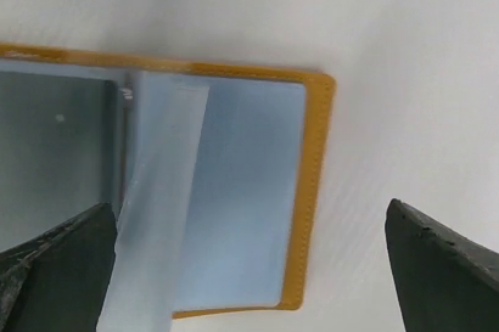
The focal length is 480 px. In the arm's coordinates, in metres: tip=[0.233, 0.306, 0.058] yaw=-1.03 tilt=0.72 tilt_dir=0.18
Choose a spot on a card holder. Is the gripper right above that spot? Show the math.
Card holder: pixel (3, 138)
Going straight down, the gripper lands at: (225, 182)
Gap right in the image ≈ -0.075 m
Gap up in the image ≈ 0.021 m
Image right, in the arm's axes = (cos(yaw), sin(yaw)) = (cos(-1.03), sin(-1.03)) = (0.515, -0.857)
Image up, in the arm's axes = (-sin(yaw), cos(yaw)) = (0.857, 0.515)
Move = gap right × image right + gap up × image up = -0.075 × (0.515, -0.857) + 0.021 × (0.857, 0.515) = (-0.021, 0.075) m
Goal = tip + move = (0.233, 0.306) + (-0.021, 0.075) = (0.212, 0.381) m
Distance to move = √((-0.021)² + 0.075²) = 0.078 m
Lined up (within 0.02 m)? 0.078 ≥ 0.02, so no
